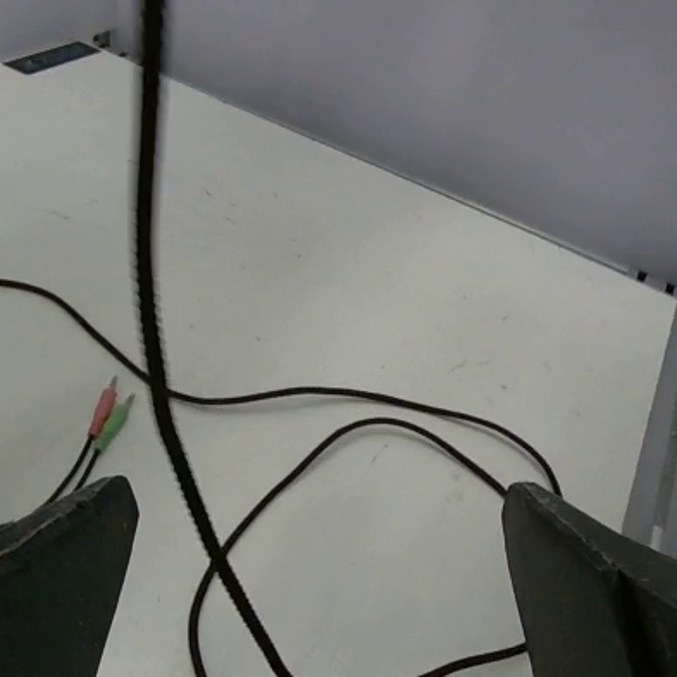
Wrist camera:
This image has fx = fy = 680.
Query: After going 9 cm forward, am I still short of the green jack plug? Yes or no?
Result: Yes
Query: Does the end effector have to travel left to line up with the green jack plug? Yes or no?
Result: Yes
